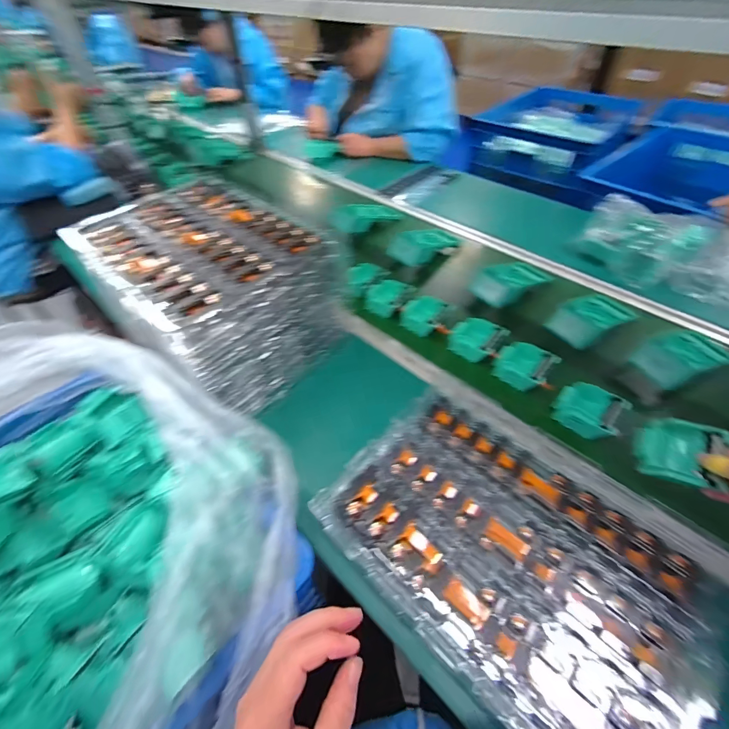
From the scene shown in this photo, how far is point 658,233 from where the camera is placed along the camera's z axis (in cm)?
76.4

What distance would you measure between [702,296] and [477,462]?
2.372 ft

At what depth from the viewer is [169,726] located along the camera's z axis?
0.291 meters

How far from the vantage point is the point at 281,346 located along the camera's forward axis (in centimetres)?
53.2

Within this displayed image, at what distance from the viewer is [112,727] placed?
11.23 inches

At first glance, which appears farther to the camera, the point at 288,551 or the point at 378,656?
the point at 378,656

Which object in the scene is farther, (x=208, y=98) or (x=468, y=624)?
(x=208, y=98)

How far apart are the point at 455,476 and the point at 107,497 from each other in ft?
1.676

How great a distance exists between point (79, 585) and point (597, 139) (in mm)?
1965

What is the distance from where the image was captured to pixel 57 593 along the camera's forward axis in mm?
407

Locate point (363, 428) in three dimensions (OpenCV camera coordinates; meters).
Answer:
(-0.001, 0.103, 0.567)

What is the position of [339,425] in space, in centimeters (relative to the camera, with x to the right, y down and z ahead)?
(-4.0, 9.9, 57.0)

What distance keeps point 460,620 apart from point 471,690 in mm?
59

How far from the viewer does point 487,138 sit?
1.503 meters

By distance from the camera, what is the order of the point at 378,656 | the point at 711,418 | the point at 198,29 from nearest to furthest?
the point at 378,656
the point at 711,418
the point at 198,29

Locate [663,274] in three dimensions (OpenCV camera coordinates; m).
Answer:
(0.659, -0.197, 0.778)

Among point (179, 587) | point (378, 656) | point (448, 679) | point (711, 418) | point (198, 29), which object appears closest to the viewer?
point (179, 587)

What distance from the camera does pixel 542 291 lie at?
77.4 cm

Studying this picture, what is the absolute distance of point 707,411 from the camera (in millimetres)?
548

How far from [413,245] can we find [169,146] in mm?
1105

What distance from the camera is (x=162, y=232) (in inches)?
22.08

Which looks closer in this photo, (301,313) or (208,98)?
(301,313)

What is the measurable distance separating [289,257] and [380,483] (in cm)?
32.2
